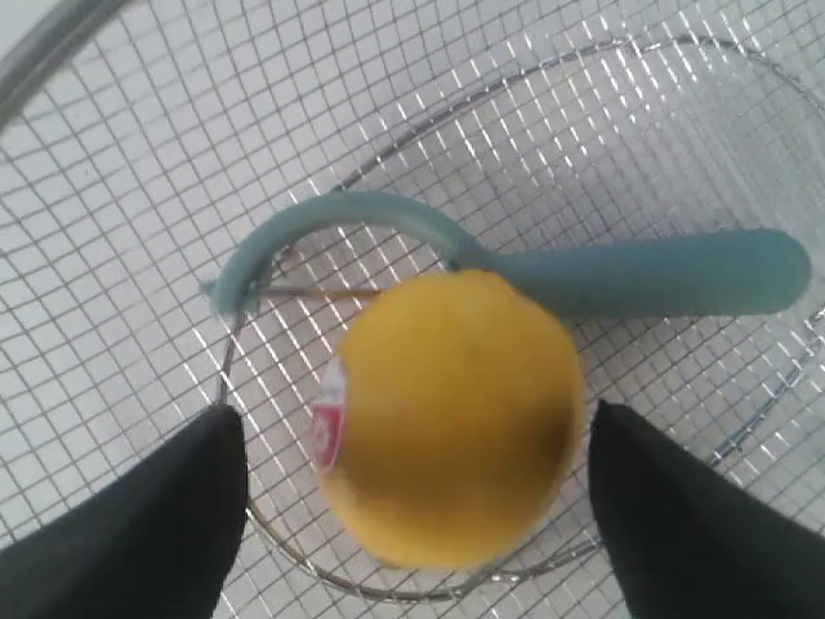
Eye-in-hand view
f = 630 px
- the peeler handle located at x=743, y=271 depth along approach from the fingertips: 0.07 m
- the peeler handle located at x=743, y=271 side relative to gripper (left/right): right
